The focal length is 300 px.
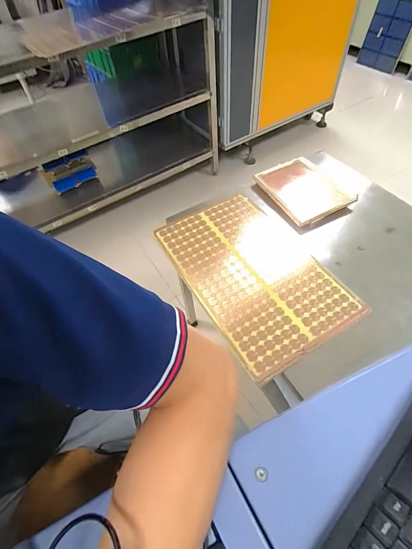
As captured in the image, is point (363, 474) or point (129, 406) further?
point (363, 474)

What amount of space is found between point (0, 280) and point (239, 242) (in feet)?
2.196

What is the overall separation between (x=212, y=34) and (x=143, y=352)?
1.871 m

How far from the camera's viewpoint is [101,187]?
70.55 inches

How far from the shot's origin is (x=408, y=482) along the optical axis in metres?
0.231

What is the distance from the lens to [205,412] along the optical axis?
22.7 centimetres

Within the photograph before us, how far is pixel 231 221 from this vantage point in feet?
2.742

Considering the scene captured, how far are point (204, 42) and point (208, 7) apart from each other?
0.223m

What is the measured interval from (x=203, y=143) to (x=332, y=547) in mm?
2090

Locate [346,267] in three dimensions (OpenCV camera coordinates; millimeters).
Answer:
(346, -17, 736)

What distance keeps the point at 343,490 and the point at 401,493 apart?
41mm

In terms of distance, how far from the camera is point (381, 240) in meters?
0.772

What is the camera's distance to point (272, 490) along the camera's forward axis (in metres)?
0.248

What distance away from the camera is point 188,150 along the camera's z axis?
1.825 m

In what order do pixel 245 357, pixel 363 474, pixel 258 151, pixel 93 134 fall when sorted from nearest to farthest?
1. pixel 363 474
2. pixel 245 357
3. pixel 93 134
4. pixel 258 151

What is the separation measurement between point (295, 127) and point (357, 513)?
2568mm

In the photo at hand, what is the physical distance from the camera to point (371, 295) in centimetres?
72.9

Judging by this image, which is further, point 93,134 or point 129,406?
point 93,134

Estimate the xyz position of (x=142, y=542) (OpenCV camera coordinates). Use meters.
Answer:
(-0.041, 0.172, 0.192)

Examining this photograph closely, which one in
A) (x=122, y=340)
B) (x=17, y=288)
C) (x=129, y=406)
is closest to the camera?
(x=17, y=288)

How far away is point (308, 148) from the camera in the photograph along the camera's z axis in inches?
94.89

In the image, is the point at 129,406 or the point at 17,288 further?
the point at 129,406

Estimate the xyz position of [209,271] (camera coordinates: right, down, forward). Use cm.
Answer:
(0.8, -0.8, 73.0)
